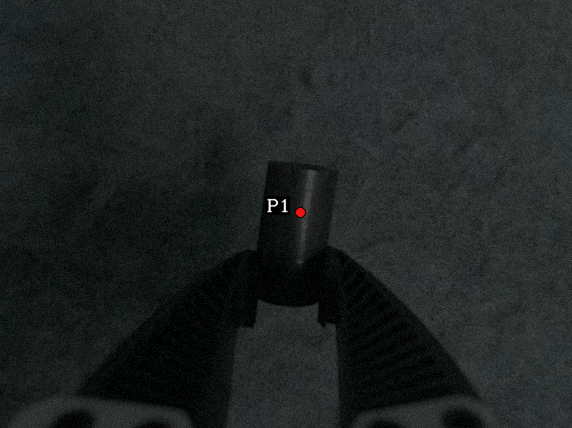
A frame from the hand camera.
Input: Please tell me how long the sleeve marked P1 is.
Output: Roughly 3.7 centimeters.
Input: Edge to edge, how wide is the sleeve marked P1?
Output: Roughly 1.9 centimeters.
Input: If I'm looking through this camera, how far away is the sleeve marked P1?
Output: Roughly 12.3 centimeters.
